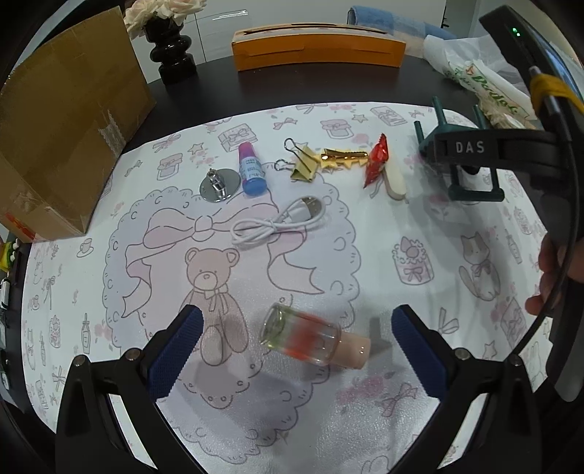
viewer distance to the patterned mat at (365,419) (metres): 0.092
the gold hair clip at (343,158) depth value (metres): 0.166
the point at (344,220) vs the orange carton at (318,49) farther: orange carton at (318,49)
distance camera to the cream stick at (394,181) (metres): 0.151
